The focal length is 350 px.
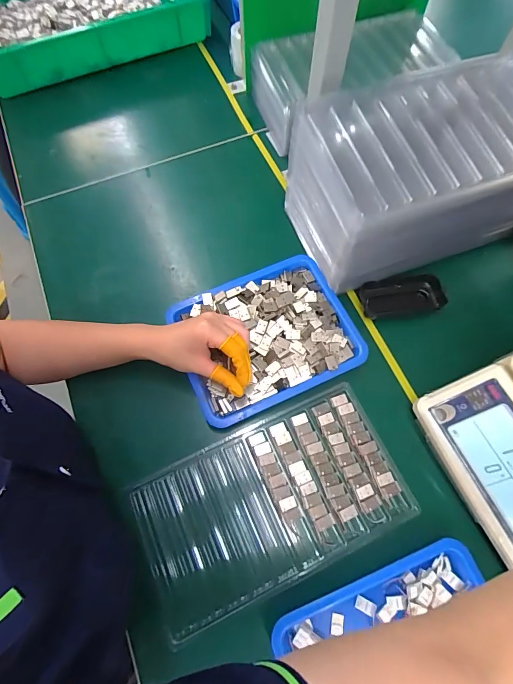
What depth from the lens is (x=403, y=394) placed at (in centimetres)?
44.2

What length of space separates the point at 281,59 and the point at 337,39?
0.23 meters

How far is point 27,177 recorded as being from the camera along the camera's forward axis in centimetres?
58.1

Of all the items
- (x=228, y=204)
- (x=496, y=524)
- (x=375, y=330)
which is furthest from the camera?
(x=228, y=204)

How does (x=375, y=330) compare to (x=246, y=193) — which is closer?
(x=375, y=330)

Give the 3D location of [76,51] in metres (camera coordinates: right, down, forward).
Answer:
(-0.325, -0.526, 0.636)

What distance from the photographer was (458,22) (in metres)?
0.97

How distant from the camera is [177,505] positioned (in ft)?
1.30

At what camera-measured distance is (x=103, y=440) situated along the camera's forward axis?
427 millimetres

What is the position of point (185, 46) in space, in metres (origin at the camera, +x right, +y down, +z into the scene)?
(-0.142, -0.590, 0.700)

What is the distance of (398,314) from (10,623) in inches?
18.54

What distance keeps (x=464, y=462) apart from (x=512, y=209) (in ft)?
1.06

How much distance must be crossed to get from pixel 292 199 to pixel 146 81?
0.45 metres

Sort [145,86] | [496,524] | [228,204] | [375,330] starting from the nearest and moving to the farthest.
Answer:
[496,524]
[375,330]
[228,204]
[145,86]

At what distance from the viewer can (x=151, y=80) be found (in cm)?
68.9

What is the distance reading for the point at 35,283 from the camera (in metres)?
1.37

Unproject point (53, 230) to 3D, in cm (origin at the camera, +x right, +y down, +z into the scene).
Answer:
(-31.4, -17.2, 54.2)

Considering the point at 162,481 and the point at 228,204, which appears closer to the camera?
the point at 162,481

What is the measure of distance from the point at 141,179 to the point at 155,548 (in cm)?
54.5

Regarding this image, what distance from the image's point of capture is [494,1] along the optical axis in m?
0.93

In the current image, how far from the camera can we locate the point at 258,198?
604 mm

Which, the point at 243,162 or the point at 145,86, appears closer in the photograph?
the point at 243,162

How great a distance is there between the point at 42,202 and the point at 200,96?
1.198ft
